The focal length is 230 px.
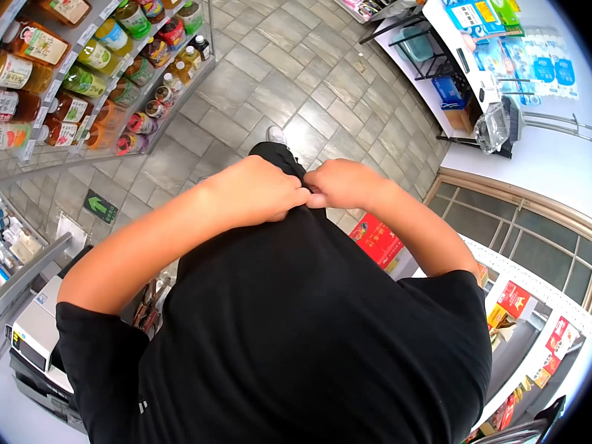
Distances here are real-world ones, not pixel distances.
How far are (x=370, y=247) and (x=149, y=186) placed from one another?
1.513 m

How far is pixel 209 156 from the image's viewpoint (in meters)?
1.280

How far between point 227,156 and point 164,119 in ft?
1.508

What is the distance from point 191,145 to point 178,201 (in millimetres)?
1200

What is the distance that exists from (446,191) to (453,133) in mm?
570

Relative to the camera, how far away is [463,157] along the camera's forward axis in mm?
1697

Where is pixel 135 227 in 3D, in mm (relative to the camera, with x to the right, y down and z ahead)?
(-162, 6, 190)

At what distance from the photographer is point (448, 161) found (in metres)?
1.833

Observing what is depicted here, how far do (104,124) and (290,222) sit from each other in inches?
30.95

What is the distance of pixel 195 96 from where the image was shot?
1.122 m

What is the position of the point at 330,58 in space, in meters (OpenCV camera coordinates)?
(0.277, -1.166, 1.309)

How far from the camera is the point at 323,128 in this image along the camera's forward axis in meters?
1.455

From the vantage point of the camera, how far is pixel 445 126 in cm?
163.7

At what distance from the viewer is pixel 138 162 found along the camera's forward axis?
1.108 meters

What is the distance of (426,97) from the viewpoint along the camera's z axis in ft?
4.787

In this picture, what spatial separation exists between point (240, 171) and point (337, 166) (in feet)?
0.531

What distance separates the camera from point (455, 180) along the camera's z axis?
1.738 m

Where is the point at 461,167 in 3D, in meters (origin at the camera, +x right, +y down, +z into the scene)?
(1.634, -0.514, 1.747)
